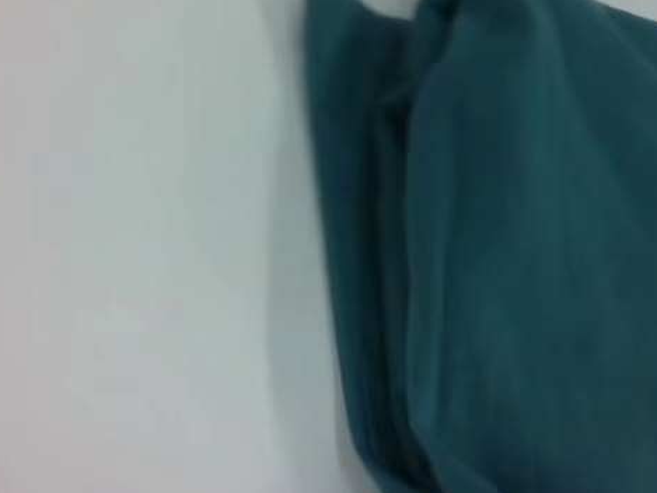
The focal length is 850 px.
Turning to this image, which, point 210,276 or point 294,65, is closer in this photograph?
point 210,276

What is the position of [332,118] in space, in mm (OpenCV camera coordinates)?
(1, -39, 257)

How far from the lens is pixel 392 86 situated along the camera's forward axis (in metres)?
0.271

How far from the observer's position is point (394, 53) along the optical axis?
10.91 inches

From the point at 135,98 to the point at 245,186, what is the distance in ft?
0.128

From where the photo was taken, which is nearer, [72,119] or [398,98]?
[72,119]

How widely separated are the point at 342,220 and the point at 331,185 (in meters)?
0.011

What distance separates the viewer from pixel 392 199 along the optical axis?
0.825ft

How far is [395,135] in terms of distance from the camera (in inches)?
10.29

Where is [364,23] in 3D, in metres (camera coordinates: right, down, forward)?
(0.012, -0.073, 0.277)

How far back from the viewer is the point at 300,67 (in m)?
0.263

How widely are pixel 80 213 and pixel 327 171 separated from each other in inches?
2.85

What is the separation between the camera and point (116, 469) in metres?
0.192

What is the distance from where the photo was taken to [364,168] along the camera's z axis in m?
0.254

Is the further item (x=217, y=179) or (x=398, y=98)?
(x=398, y=98)

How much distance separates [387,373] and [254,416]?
3.9 cm

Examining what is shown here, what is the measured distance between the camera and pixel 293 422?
213mm

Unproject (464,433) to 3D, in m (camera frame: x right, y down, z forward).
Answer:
(0.035, 0.049, 0.226)

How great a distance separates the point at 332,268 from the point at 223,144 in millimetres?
47

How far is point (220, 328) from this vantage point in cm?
21.6

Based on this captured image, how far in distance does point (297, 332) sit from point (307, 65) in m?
0.088
